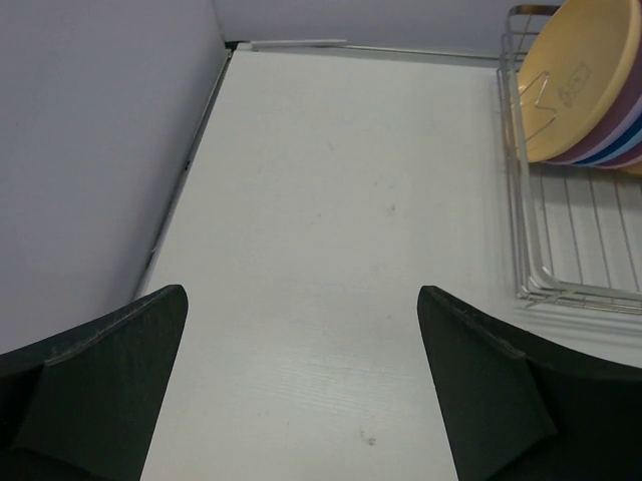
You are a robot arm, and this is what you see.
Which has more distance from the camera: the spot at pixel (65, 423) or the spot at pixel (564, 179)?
The spot at pixel (564, 179).

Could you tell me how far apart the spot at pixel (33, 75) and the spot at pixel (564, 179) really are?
Approx. 58.7 cm.

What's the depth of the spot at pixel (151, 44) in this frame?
Approx. 49.1 cm.

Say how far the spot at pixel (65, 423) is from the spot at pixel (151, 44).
Approx. 53.0 cm.

